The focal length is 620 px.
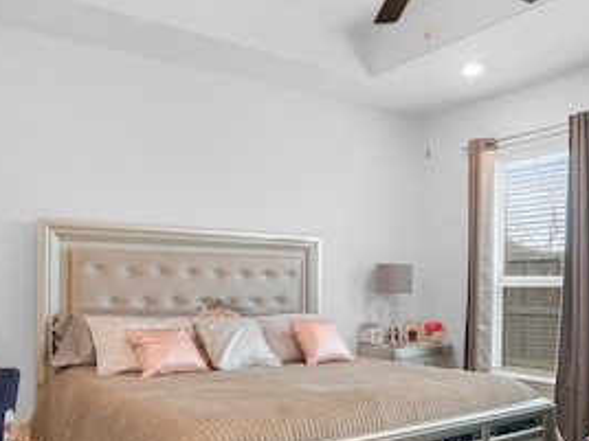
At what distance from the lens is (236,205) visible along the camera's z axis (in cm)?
464

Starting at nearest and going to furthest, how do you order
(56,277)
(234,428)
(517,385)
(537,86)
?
(234,428) → (517,385) → (56,277) → (537,86)

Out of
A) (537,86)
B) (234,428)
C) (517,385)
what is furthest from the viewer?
(537,86)

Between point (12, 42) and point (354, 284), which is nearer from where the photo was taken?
point (12, 42)

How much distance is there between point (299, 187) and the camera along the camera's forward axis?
494cm

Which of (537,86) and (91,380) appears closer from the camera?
(91,380)

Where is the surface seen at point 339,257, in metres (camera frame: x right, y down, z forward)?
(0.39, 0.33, 5.07)

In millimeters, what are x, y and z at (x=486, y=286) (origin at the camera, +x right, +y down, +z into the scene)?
(1547, 536, 4785)

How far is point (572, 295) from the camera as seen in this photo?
3994mm

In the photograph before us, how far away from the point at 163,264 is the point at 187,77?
4.31 ft

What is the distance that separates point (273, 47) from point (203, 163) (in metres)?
0.94

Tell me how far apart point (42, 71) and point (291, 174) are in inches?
69.6

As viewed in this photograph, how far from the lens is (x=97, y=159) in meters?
4.19

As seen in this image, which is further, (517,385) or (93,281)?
(93,281)

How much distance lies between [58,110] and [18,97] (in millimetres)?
217

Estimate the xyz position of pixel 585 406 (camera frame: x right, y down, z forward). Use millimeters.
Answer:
(1920, 1231, 3779)

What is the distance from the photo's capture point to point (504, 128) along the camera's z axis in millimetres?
4810

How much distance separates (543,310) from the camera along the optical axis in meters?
4.51

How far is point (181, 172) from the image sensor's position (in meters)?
4.46

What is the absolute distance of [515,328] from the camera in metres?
4.71

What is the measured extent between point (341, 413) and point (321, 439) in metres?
0.15

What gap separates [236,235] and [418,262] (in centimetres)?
181

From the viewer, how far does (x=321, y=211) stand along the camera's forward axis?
5.03m
